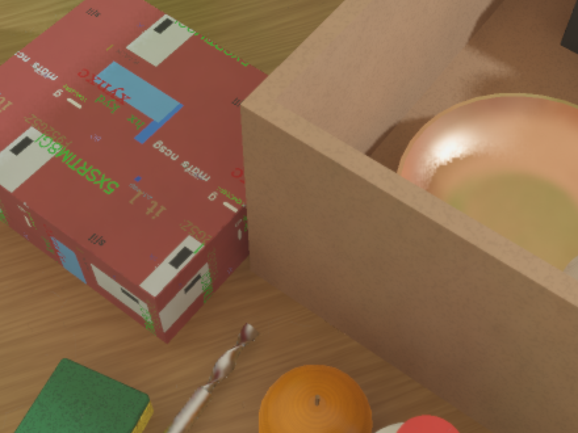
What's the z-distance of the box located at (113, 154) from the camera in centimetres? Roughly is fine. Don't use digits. fifty-five centimetres
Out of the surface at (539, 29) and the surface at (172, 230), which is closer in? the surface at (172, 230)
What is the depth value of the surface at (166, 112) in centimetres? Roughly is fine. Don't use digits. fifty-six centimetres
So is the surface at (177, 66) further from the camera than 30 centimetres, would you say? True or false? true
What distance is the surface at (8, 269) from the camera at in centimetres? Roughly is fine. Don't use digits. fifty-eight centimetres
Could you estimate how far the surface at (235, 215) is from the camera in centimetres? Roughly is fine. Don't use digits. fifty-three centimetres
